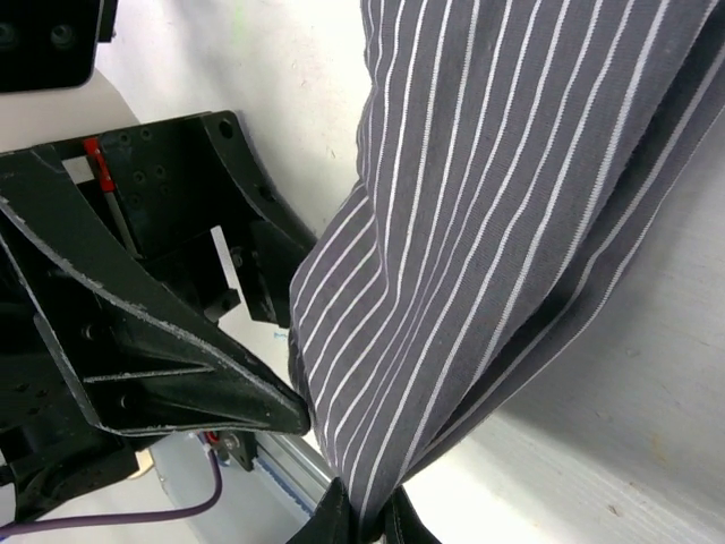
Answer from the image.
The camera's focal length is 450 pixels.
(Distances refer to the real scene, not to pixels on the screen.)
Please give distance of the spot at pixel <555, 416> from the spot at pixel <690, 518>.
~5.4 cm.

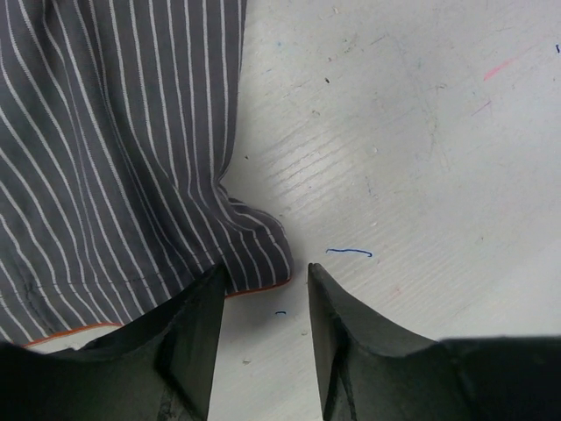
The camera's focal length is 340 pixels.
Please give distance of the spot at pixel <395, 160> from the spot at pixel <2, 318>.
~18.0 cm.

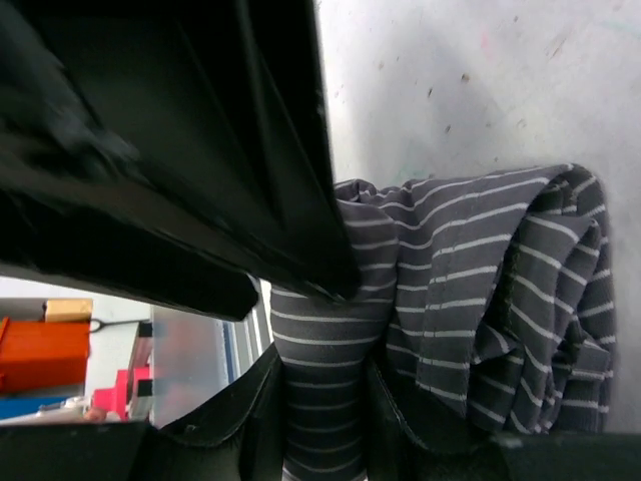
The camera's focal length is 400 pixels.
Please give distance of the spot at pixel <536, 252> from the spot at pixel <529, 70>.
~4.7 cm.

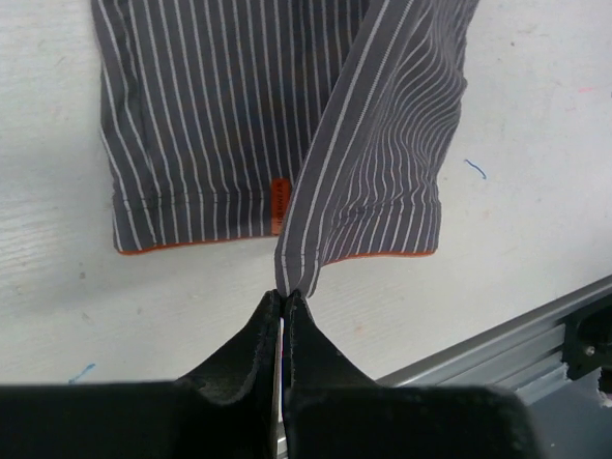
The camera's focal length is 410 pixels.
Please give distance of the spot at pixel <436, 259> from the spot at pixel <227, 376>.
~22.3 cm.

